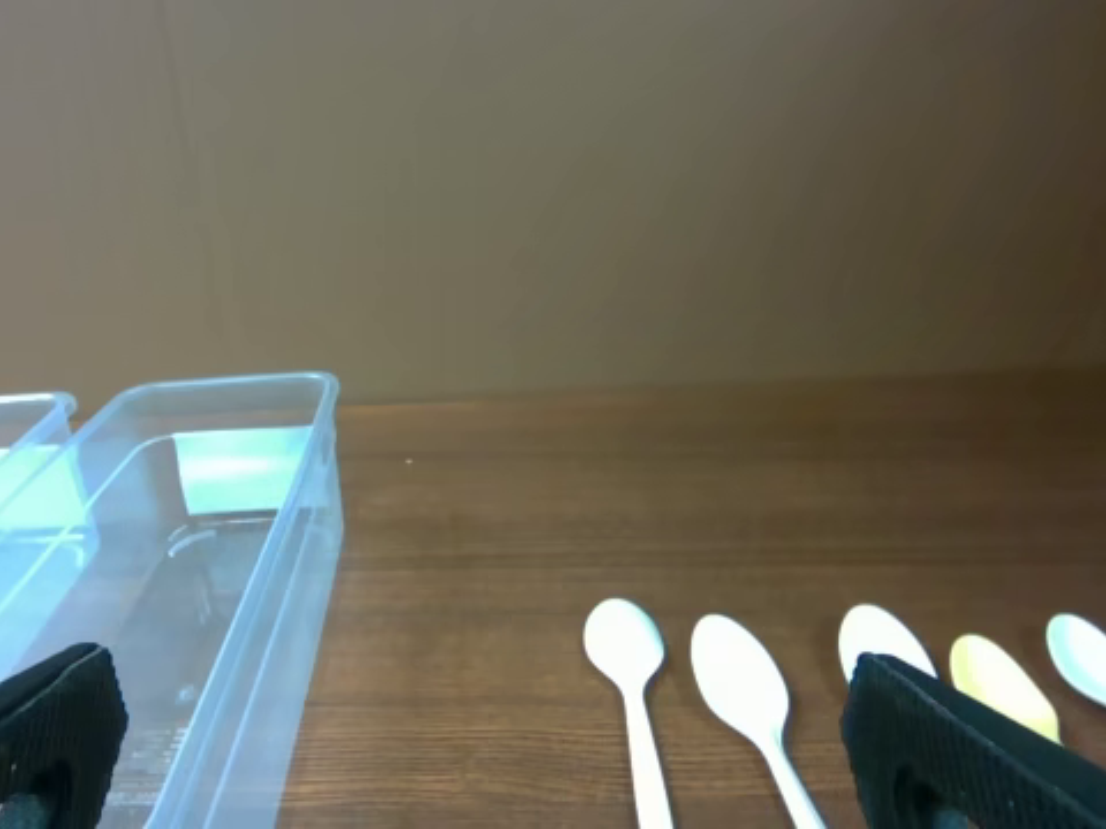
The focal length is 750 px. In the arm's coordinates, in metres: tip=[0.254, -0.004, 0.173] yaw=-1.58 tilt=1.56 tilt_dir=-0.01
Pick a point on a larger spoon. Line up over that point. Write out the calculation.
Larger spoon: pixel (1100, 671)
Spot straight below the gripper: below the picture
Gap right in the picture ≈ 0.250 m
Gap up in the picture ≈ 0.167 m
Picture right, in the arm's axes = (cos(yaw), sin(yaw)) = (cos(-1.58), sin(-1.58)) = (-0.009, -1.000)
Picture up, in the arm's axes = (-sin(yaw), cos(yaw)) = (1.000, -0.009)
Move = gap right × picture right + gap up × picture up = 0.250 × (-0.009, -1.000) + 0.167 × (1.000, -0.009) = (0.165, -0.252) m
Goal = tip + move = (0.254, -0.004) + (0.165, -0.252) = (0.419, -0.256) m
Distance to move = √(0.165² + (-0.252)²) = 0.301 m
Lined up to begin with (within 0.02 m)? 0.301 ≥ 0.02, so no
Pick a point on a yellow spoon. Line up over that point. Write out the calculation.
Yellow spoon: pixel (987, 675)
Spot straight below the gripper: below the picture
Gap right in the picture ≈ 0.202 m
Gap up in the picture ≈ 0.166 m
Picture right, in the arm's axes = (cos(yaw), sin(yaw)) = (cos(-1.58), sin(-1.58)) = (-0.009, -1.000)
Picture up, in the arm's axes = (-sin(yaw), cos(yaw)) = (1.000, -0.009)
Move = gap right × picture right + gap up × picture up = 0.202 × (-0.009, -1.000) + 0.166 × (1.000, -0.009) = (0.164, -0.203) m
Goal = tip + move = (0.254, -0.004) + (0.164, -0.203) = (0.418, -0.207) m
Distance to move = √(0.164² + (-0.203)²) = 0.261 m
Lined up to begin with (within 0.02 m)? 0.261 ≥ 0.02, so no
